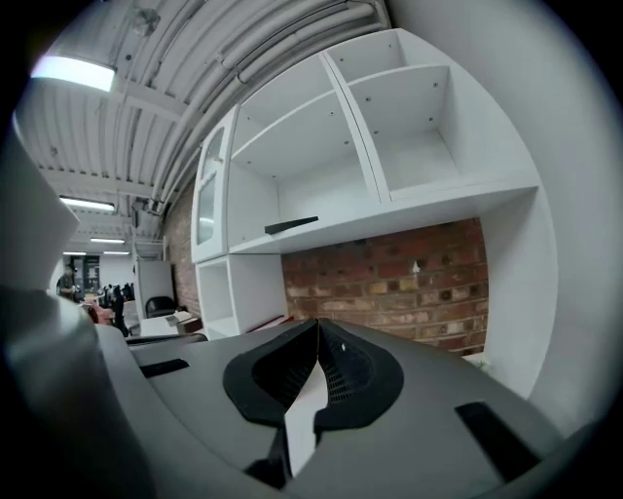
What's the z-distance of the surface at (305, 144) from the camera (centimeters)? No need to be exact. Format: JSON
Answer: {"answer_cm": 41}
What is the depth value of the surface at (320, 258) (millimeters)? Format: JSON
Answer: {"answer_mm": 580}
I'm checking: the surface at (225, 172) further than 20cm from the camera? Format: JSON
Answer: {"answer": true}
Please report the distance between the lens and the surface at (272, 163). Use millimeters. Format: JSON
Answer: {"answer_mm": 473}
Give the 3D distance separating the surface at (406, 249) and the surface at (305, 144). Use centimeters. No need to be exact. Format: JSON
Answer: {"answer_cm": 47}
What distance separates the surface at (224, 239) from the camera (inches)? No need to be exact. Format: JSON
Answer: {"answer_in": 15}
